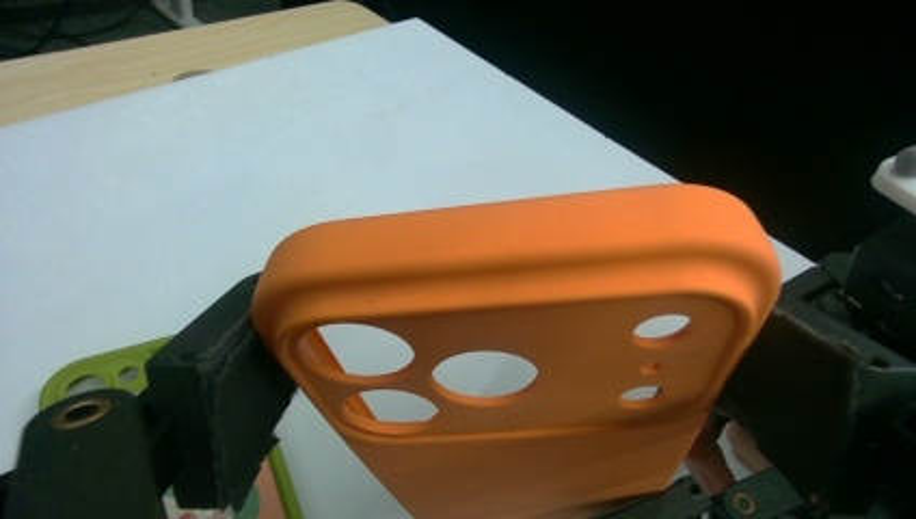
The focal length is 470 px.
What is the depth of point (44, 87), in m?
0.328
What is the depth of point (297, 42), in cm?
45.5
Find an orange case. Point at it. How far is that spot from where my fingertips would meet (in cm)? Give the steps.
Where the fingertips would meet: pixel (498, 290), depth ≈ 11.4 cm
Orange case: pixel (536, 277), depth ≈ 6.1 cm
Forward = object depth - fingertip depth = 6.1 - 11.4 = -5.3 cm
Right of the fingertips ≈ 0.1 cm
Down from the fingertips ≈ -0.5 cm
Total distance = sqrt(forward^2 + right^2 + down^2) = sqrt((-5.3)^2 + 0.1^2 + (-0.5)^2) = 5.3 cm
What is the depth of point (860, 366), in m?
0.060
